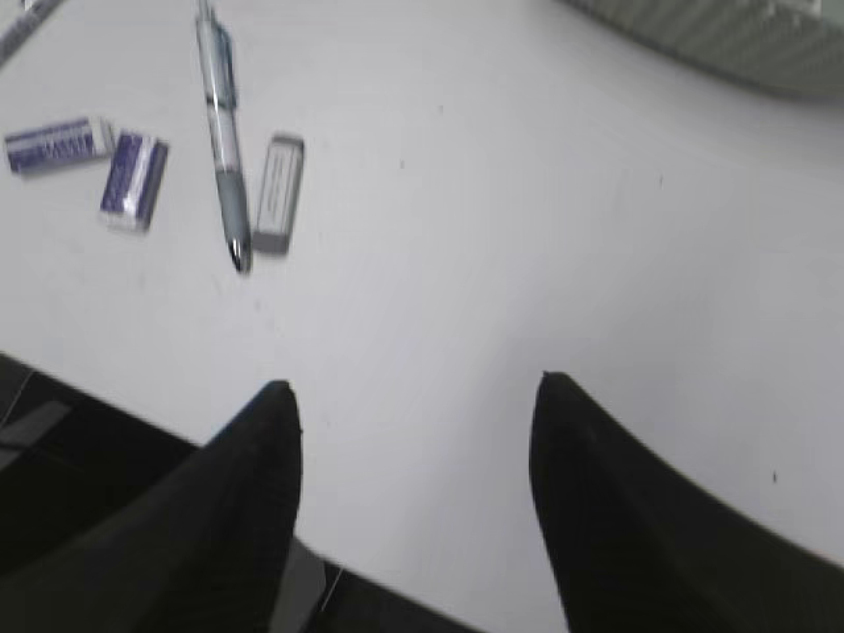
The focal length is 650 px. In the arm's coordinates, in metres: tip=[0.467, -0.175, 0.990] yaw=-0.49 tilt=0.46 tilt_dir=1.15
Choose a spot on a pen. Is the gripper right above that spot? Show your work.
Pen: at (215, 42)
Spot straight below the gripper: (426, 357)
Gap right in the picture: about -0.103 m
Gap up in the picture: about 0.156 m
Picture right, in the arm's axes = (cos(yaw), sin(yaw)) = (cos(-0.49), sin(-0.49)) = (0.882, -0.471)
Picture up, in the arm's axes = (-sin(yaw), cos(yaw)) = (0.471, 0.882)
Move = gap right * picture right + gap up * picture up = -0.103 * (0.882, -0.471) + 0.156 * (0.471, 0.882) = (-0.017, 0.186) m
Target = tip + move = (0.467, -0.175) + (-0.017, 0.186) = (0.450, 0.011) m
Length of the move = sqrt((-0.017)^2 + 0.186^2) = 0.187 m
Lined up (within 0.02 m)? 0.187 >= 0.02, so no
